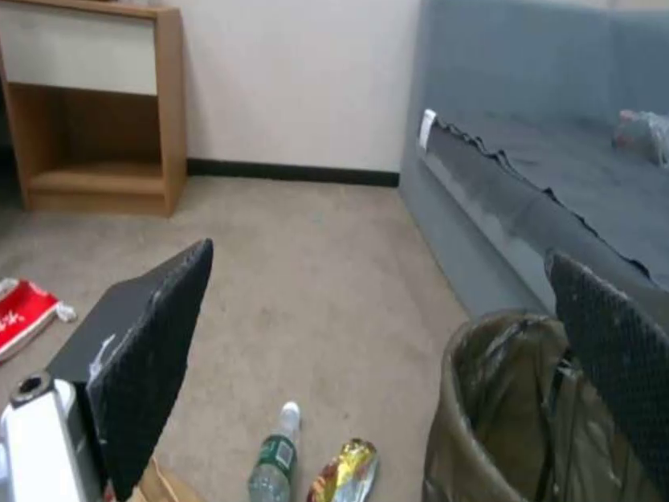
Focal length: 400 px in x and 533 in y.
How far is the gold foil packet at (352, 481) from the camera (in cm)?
58.0
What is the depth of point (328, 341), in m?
0.83
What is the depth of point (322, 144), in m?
1.51
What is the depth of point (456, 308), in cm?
99.0
